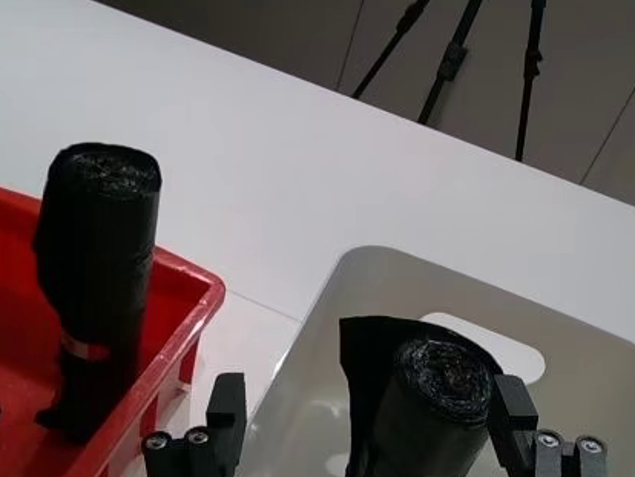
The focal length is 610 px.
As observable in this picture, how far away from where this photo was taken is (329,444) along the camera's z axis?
0.373 metres

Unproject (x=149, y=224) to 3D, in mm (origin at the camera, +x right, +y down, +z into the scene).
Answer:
(-72, -6, 261)

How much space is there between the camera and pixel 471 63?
189.9cm

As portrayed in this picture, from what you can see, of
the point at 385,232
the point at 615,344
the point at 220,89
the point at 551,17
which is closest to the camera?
the point at 615,344

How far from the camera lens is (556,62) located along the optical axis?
1.827 m

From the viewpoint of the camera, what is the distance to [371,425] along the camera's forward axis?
0.734ft

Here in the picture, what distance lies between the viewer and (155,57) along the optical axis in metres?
0.782

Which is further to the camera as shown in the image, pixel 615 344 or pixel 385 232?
pixel 385 232

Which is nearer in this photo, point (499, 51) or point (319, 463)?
point (319, 463)

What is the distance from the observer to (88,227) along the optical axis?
0.247 meters

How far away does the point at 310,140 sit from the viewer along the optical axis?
2.349 feet

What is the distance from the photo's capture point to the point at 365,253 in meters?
0.347

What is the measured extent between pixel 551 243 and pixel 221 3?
1741mm

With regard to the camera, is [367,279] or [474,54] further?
[474,54]

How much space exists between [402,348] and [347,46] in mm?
1945

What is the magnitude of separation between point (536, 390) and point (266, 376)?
17.5cm

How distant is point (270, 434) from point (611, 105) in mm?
1863

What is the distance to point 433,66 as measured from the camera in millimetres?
1966

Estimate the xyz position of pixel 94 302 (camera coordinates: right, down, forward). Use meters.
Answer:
(-0.099, 0.029, 0.270)

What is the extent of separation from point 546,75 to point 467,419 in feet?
6.163

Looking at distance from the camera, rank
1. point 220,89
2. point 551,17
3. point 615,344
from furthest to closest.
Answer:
point 551,17 > point 220,89 > point 615,344

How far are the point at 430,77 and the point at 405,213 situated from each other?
1455 mm

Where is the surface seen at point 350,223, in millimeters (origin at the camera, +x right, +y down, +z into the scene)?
(34, -16, 612)
